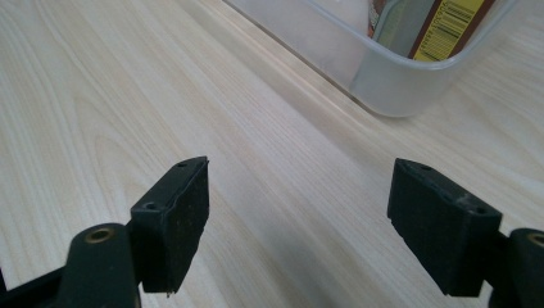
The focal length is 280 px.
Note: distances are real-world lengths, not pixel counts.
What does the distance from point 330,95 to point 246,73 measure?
58 mm

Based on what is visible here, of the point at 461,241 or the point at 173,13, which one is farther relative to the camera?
the point at 173,13

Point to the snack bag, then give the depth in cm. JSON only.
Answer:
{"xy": [449, 19], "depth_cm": 13.3}

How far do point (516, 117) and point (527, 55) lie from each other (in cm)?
5.5

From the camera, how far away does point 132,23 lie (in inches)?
8.89

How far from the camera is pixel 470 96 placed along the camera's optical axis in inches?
6.65

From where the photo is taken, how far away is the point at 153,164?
161 mm

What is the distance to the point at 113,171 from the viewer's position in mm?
161

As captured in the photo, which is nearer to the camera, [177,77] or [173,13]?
[177,77]

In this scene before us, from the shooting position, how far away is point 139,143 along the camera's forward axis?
17.0cm

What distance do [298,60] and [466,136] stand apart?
0.369ft

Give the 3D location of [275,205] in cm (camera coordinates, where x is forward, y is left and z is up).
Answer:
(14.5, -0.2, -2.7)

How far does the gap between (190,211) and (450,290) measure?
2.80 inches

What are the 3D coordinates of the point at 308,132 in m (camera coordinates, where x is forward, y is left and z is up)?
(0.164, -0.022, 0.012)

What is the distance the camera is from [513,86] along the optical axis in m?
0.171

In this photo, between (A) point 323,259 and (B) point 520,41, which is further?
(B) point 520,41

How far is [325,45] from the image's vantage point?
15.2 cm

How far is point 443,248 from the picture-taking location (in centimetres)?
7.2
